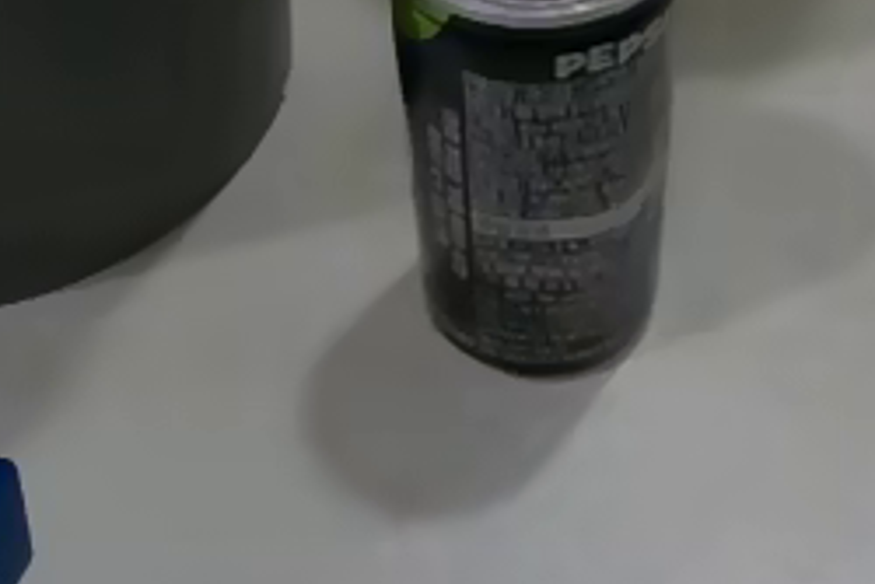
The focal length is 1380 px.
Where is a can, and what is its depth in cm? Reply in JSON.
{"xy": [526, 12], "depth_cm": 22.5}
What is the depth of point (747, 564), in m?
0.262
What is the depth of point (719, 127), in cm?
34.3
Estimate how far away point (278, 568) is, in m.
0.262
